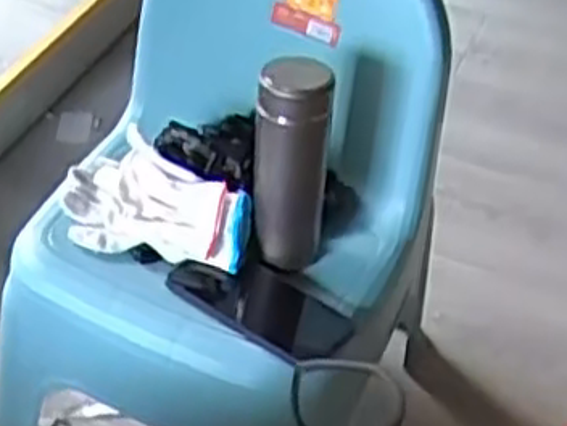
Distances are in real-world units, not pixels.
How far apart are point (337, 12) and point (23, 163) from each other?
597mm

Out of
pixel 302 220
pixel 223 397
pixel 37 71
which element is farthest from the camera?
pixel 37 71

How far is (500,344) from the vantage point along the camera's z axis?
123.2cm

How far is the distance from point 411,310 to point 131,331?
0.441 metres

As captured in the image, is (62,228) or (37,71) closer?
(62,228)

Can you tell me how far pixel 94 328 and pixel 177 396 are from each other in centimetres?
9.1

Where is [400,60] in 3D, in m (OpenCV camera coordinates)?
(0.099, -0.131, 0.885)

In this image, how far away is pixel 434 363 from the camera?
1.203 meters

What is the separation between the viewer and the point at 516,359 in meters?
1.227

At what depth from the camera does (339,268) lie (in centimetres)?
91.2

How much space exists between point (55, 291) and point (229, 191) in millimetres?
173

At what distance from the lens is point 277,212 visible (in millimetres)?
897

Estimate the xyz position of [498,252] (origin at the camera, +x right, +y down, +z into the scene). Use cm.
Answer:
(26.6, 4.9, 130.4)

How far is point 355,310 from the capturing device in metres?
0.873

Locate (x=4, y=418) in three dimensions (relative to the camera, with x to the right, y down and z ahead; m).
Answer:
(-0.284, 0.211, 1.002)

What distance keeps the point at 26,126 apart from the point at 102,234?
1.590 feet

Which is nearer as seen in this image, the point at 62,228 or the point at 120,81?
the point at 62,228

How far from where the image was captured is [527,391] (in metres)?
1.216

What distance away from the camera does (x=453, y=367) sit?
121.2 centimetres

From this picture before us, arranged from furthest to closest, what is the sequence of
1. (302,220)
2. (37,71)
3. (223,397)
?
(37,71) → (302,220) → (223,397)

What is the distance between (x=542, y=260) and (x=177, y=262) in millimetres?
592

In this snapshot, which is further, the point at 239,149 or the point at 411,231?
the point at 411,231

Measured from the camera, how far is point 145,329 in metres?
0.829
